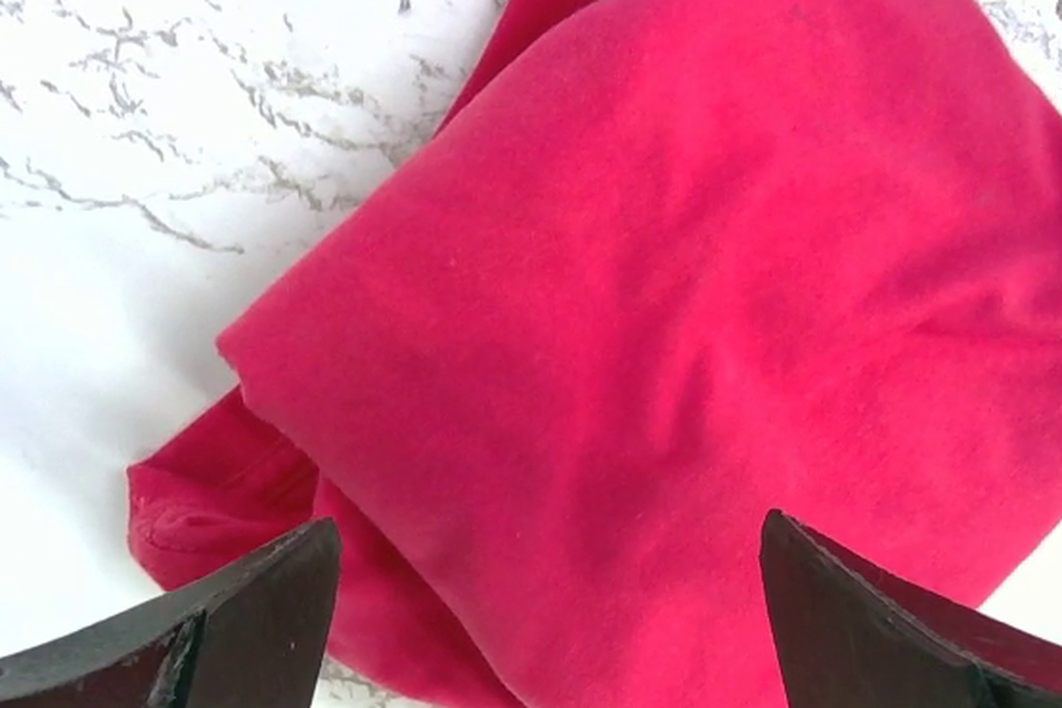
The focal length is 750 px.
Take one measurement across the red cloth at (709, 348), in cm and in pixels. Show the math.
Physical size: about 21.9 cm
Edge pixels: (420, 695), (984, 19)
Apparent size = sqrt((984 - 420)^2 + (695 - 19)^2) = 880 px
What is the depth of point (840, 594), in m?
0.11
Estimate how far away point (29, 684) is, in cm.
7.0
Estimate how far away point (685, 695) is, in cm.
19.4
